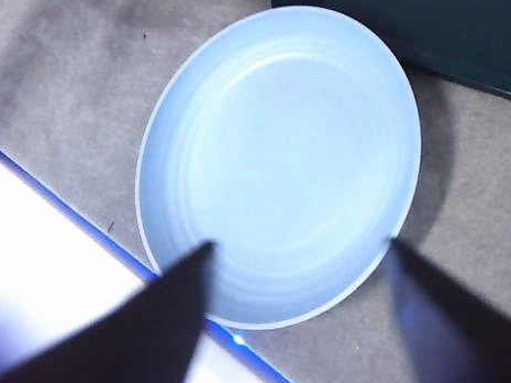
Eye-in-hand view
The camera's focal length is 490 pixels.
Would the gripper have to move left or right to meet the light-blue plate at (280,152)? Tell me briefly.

Going by the photo, left.

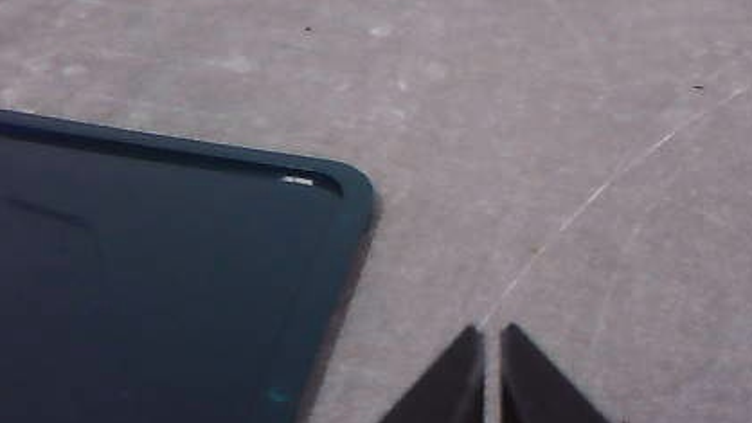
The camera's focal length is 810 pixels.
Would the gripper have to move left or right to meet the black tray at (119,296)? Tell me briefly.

Going by the photo, left.

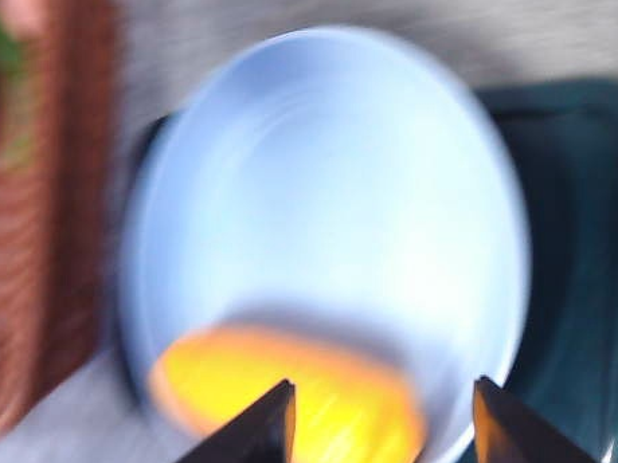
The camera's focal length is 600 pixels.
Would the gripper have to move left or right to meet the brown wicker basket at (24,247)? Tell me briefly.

Going by the photo, left.

